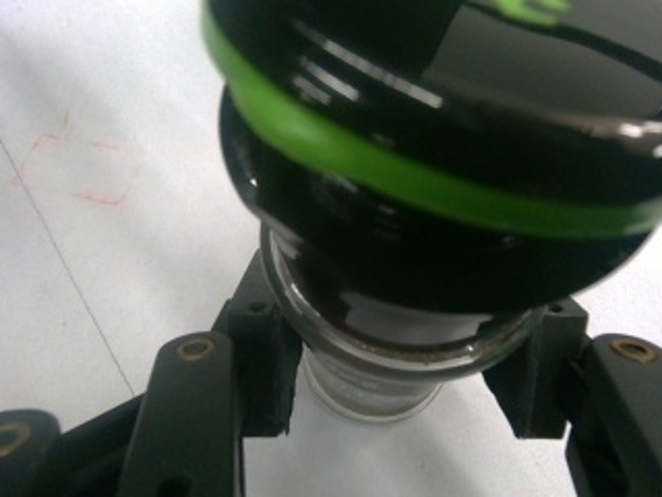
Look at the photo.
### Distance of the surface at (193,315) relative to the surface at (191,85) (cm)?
9.7

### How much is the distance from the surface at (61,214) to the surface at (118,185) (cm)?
2.1

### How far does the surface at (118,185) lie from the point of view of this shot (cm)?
16.1

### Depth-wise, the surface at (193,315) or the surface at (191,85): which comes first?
surface at (193,315)

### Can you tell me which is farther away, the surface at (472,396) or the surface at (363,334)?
surface at (472,396)

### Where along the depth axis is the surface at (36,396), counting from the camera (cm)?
12.9

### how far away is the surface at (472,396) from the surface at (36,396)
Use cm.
12.4

